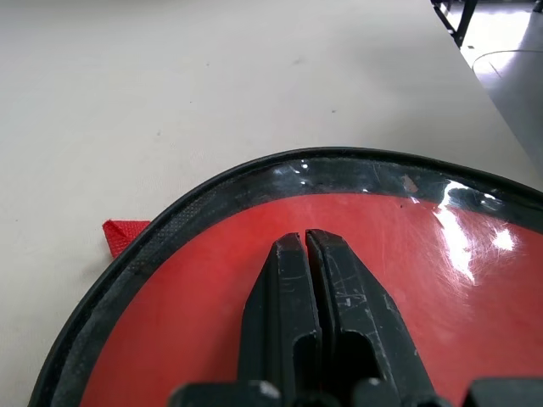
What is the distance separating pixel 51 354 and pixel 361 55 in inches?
9.34

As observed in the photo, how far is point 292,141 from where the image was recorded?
0.176 metres

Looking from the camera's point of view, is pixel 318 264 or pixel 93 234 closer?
pixel 318 264

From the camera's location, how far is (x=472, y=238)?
12.0 cm

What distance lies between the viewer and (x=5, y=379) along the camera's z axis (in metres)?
0.104

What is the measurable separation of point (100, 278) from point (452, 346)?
0.109m

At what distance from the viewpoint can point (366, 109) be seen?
19.3 centimetres

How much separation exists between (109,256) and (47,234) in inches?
1.19

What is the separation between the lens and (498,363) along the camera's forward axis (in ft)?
0.309

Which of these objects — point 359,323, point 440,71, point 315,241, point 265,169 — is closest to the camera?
point 359,323

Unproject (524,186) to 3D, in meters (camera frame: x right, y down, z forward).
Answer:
(0.092, -0.007, 0.121)

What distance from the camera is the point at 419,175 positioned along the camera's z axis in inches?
5.25

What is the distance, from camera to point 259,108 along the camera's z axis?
7.74 inches

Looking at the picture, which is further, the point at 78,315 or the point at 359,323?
the point at 78,315

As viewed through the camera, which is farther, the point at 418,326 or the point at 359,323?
the point at 418,326

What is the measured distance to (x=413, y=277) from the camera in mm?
111

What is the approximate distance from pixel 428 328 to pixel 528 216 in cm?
5.9

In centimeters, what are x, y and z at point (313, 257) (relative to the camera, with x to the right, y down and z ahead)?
(1.1, 1.4, 8.8)

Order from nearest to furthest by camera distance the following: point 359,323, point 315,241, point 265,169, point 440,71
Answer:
point 359,323 < point 315,241 < point 265,169 < point 440,71

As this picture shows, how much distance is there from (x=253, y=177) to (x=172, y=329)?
0.205ft

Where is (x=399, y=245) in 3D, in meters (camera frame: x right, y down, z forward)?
(0.045, 0.014, 0.119)

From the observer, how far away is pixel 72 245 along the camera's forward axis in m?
0.133

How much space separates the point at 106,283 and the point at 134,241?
0.016 m
